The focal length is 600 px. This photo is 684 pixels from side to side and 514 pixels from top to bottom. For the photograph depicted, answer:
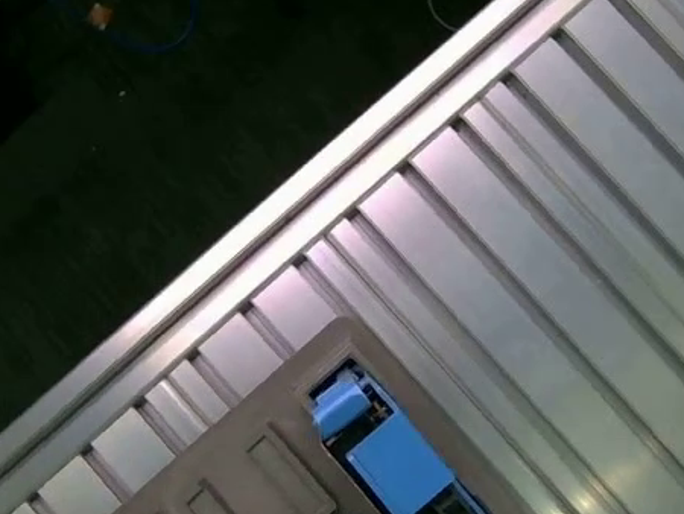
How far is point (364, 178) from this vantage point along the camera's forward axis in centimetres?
34.5

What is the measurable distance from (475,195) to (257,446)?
18.3cm

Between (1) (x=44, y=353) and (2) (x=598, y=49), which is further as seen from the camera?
(1) (x=44, y=353)

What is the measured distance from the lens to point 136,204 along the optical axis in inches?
46.08

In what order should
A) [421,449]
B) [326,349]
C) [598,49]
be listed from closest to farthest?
[421,449] → [326,349] → [598,49]

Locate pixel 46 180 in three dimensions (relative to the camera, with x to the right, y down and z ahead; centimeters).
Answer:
(-57.8, -14.9, 117.4)

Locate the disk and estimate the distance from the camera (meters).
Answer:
(382, 466), 0.173 meters

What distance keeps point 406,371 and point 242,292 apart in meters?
0.101

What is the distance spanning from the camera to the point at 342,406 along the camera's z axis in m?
0.172

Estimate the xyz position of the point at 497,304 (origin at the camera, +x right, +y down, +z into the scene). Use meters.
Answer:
(0.087, 0.027, 0.336)

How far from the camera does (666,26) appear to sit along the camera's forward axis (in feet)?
1.163

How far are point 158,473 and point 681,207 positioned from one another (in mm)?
327

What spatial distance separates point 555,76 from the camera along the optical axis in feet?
1.153

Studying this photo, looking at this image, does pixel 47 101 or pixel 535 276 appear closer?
pixel 535 276

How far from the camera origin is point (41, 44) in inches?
47.58

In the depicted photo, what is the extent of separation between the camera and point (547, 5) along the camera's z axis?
0.356m

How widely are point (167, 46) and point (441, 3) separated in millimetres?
553

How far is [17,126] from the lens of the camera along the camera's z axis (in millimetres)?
1186
